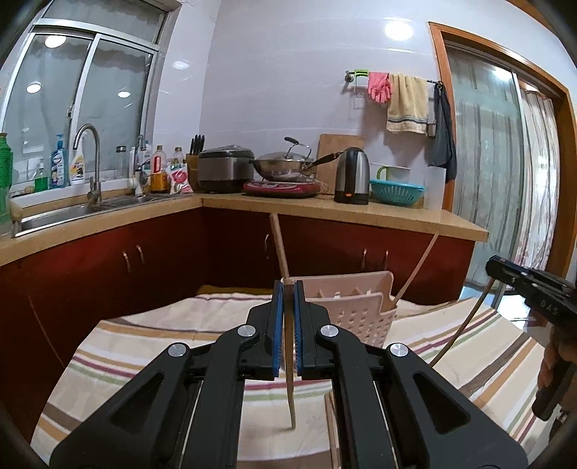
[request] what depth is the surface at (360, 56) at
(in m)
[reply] 0.998
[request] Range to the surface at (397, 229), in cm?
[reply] 66.1
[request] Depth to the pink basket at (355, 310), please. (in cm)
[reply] 28.4
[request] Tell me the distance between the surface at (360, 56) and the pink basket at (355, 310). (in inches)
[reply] 56.5
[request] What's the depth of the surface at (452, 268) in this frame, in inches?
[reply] 24.4
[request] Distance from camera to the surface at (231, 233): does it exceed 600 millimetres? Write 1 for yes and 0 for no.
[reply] 1
